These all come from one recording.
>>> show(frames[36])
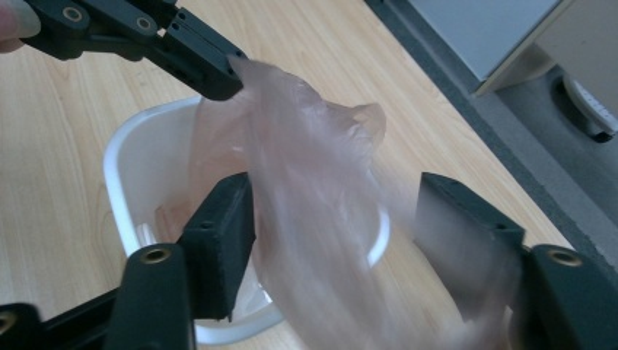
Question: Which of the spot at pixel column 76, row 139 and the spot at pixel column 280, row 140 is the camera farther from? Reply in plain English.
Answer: The farther one is the spot at pixel column 76, row 139.

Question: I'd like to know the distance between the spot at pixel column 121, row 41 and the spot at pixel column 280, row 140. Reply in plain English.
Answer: Just about 0.071 m.

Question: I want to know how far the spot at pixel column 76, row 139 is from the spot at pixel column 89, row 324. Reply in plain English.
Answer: It comes to 0.314 m.

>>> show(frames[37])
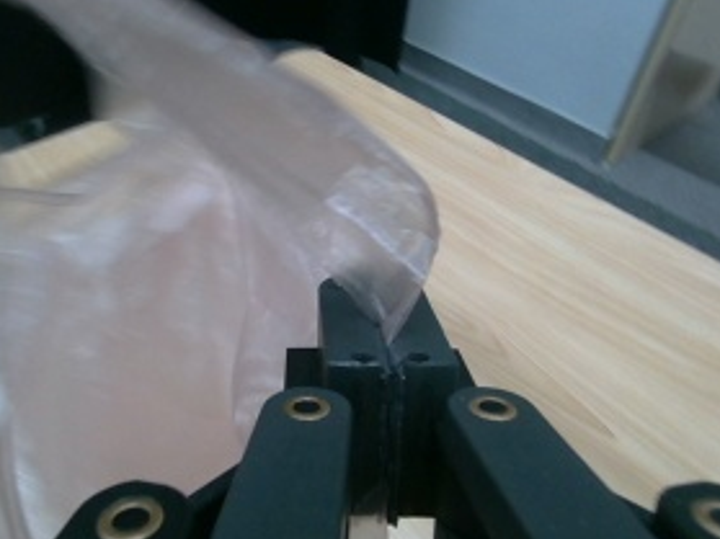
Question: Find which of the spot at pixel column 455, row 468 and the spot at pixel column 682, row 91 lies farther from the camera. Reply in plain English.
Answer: The spot at pixel column 682, row 91 is deeper.

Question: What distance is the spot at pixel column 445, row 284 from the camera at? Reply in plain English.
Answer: 0.391 m.

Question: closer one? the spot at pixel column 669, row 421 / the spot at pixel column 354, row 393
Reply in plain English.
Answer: the spot at pixel column 354, row 393

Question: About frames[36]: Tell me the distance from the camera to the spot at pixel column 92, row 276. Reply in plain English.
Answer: It's roughly 0.257 m from the lens.

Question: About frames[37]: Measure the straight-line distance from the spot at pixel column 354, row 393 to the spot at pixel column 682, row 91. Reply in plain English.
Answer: Just about 1.894 m.

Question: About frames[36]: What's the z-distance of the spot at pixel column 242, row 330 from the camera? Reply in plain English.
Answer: The camera is 0.128 m from the spot at pixel column 242, row 330.

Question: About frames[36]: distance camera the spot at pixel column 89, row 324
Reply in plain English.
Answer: Roughly 0.064 m.

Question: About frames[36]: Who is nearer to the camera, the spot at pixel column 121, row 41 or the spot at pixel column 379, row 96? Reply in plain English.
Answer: The spot at pixel column 121, row 41 is nearer.

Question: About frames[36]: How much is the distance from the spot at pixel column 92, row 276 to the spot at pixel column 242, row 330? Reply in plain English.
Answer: Around 0.199 m.

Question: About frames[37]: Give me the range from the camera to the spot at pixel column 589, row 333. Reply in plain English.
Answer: 0.369 m, roughly.

